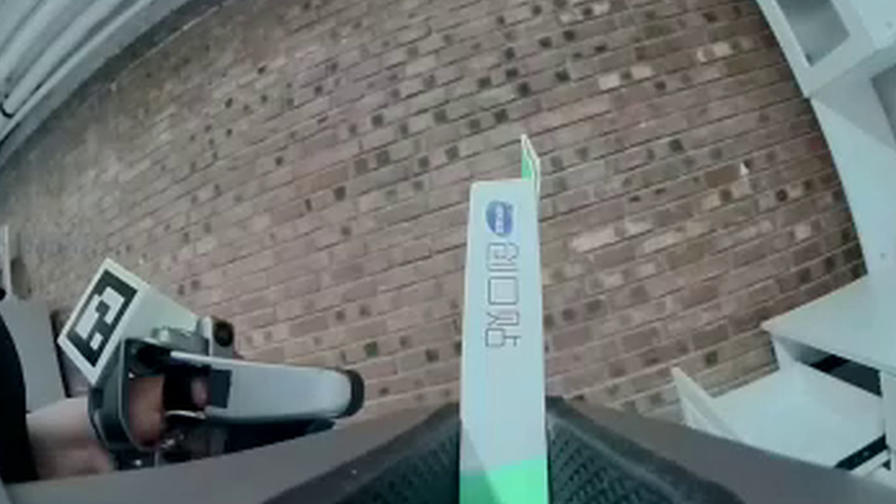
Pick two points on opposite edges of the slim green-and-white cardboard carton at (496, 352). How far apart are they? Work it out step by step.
Actual size ≈ 2.3 cm
Edges: (463, 352), (543, 352)
Apparent size = 543 - 463 = 80 px
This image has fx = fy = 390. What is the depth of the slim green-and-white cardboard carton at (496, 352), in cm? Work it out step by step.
Depth = focal length * actual size / apparent size = 390 * 2.3 / 80 = 11.2 cm
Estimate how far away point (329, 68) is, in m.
1.167
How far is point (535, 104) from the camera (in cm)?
108.1
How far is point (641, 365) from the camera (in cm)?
97.5
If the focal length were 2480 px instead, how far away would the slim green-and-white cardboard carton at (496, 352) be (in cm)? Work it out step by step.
Depth = focal length * actual size / apparent size = 2480 * 2.3 / 80 = 71.3 cm
